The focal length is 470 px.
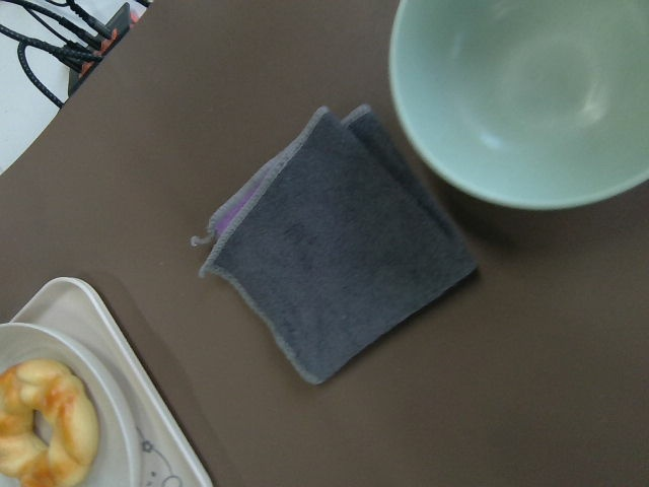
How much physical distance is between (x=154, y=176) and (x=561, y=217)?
0.841ft

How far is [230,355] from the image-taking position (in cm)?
31.4

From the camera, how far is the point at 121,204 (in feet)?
1.109

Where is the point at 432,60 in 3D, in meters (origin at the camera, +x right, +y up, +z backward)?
(0.054, 0.091, -0.236)

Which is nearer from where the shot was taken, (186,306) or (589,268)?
(589,268)

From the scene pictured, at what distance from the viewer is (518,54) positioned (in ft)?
0.775

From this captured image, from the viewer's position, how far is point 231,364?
1.031ft

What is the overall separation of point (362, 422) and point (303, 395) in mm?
40

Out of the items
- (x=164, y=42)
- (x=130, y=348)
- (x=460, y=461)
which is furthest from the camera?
(x=130, y=348)

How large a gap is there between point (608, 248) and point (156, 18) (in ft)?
1.015

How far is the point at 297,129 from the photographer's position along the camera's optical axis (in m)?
0.282

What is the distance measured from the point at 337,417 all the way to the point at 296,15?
24.5 cm

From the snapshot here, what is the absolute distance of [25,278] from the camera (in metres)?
0.378

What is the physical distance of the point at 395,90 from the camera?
0.753ft

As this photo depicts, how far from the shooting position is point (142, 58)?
323mm

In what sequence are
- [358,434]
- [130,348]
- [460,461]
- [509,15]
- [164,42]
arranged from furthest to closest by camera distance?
[130,348]
[164,42]
[358,434]
[460,461]
[509,15]

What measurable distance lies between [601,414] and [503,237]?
0.103 metres

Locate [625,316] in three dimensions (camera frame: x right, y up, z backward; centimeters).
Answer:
(14.9, -3.7, -23.2)

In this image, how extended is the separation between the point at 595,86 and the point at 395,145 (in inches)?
3.91

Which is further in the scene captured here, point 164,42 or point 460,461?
point 164,42

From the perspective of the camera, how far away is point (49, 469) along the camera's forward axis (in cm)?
36.8

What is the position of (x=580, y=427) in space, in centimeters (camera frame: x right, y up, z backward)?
(13.3, -9.7, -24.3)
